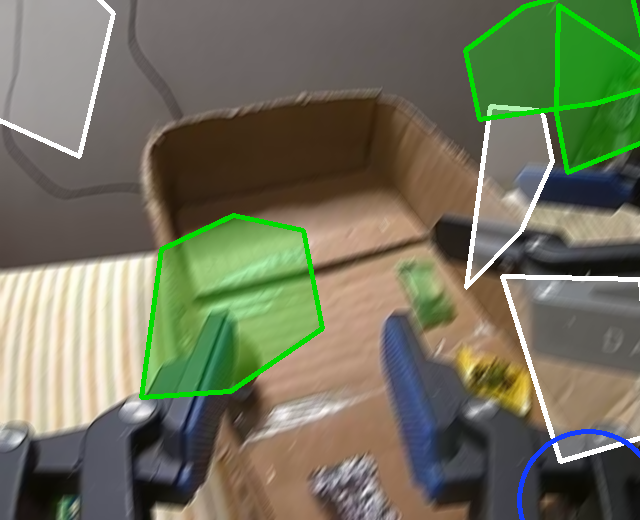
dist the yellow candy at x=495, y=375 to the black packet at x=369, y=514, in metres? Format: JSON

{"answer_m": 0.095}

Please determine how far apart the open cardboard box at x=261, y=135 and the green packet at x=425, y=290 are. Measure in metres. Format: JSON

{"answer_m": 0.143}

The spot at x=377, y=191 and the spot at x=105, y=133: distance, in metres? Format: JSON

{"answer_m": 0.371}

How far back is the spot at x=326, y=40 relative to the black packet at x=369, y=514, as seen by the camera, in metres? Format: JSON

{"answer_m": 0.330}

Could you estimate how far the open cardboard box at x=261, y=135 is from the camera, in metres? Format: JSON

{"answer_m": 0.279}

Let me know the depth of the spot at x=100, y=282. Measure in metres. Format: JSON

{"answer_m": 0.241}

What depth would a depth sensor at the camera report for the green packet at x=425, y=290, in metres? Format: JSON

{"answer_m": 0.255}

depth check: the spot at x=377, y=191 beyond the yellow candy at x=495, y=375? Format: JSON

{"answer": true}

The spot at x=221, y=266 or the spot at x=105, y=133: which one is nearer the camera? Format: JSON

{"answer": "spot at x=221, y=266"}

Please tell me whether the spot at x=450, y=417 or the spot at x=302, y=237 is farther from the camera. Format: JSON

{"answer": "spot at x=302, y=237"}

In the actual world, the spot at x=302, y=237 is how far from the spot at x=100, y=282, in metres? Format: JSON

{"answer_m": 0.128}

